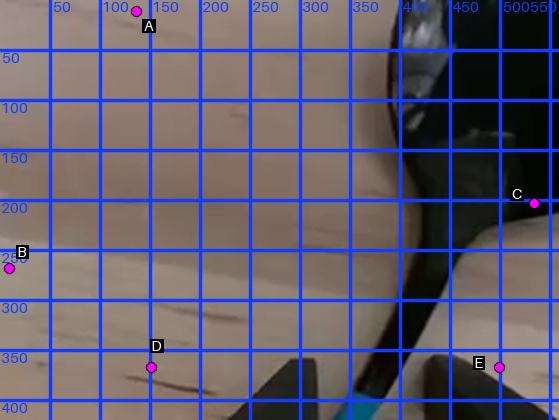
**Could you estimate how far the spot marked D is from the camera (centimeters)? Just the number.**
11.1

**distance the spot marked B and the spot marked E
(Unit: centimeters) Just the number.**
7.9

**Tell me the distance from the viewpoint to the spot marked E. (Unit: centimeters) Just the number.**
11.0

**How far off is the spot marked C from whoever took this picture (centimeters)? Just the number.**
9.4

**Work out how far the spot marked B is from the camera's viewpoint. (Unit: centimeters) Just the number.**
10.8

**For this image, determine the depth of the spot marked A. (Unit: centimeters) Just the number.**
9.9

